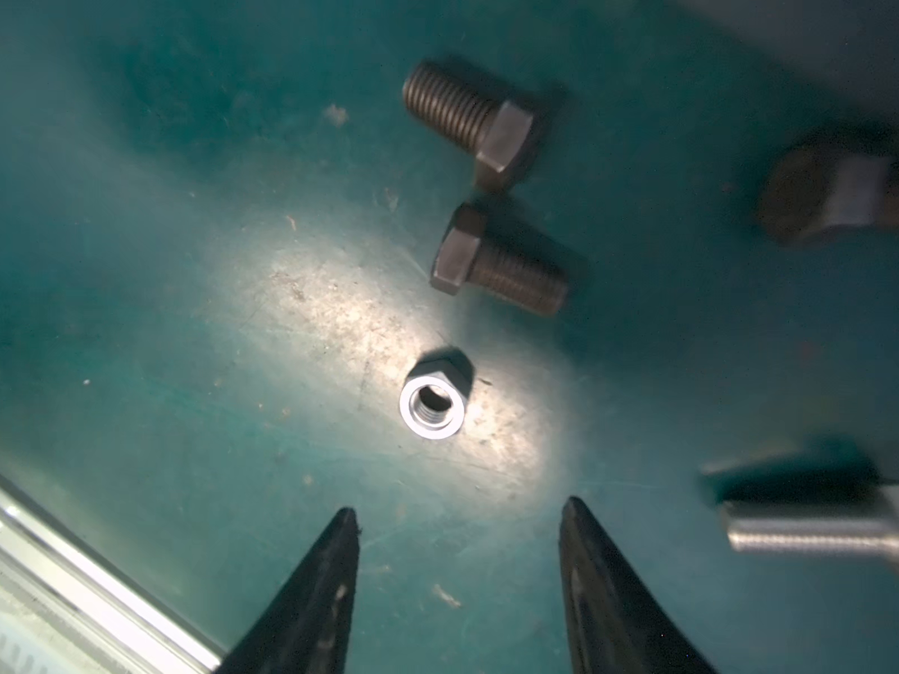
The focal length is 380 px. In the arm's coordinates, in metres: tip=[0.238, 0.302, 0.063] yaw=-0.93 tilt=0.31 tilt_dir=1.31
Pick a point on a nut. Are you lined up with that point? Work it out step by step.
Nut: pixel (432, 406)
Where the gripper would land: (480, 440)
Gap right in the image ≈ -0.018 m
Gap up in the image ≈ 0.012 m
Image right, in the arm's axes = (cos(yaw), sin(yaw)) = (cos(-0.93), sin(-0.93)) = (0.598, -0.802)
Image up, in the arm's axes = (-sin(yaw), cos(yaw)) = (0.802, 0.598)
Move = gap right · image right + gap up · image up = -0.018 · (0.598, -0.802) + 0.012 · (0.802, 0.598) = (-0.001, 0.022) m
Goal = tip + move = (0.238, 0.302) + (-0.001, 0.022) = (0.237, 0.324) m
Length of the move = √((-0.001)² + 0.022²) = 0.022 m
Lined up (within 0.02 m)? 0.022 ≥ 0.02, so no
